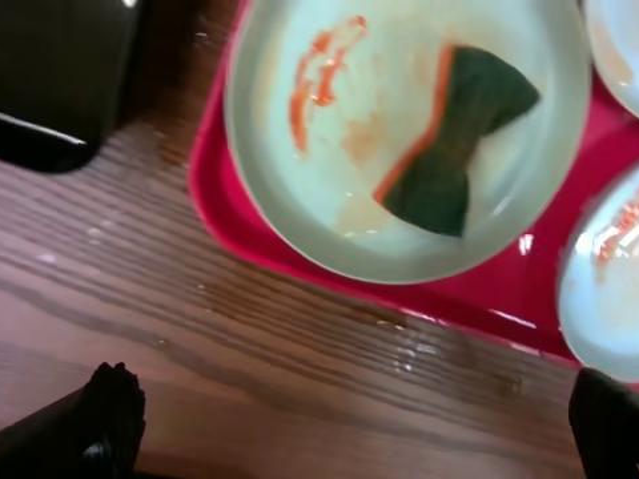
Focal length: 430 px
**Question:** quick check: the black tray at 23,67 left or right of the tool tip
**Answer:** left

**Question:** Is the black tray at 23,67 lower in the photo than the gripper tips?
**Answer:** no

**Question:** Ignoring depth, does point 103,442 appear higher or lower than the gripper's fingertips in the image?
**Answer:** lower

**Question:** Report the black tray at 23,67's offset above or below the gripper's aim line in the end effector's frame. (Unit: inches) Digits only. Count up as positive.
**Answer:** 2.3

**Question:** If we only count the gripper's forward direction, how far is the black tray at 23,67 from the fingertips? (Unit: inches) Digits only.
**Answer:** 5.6

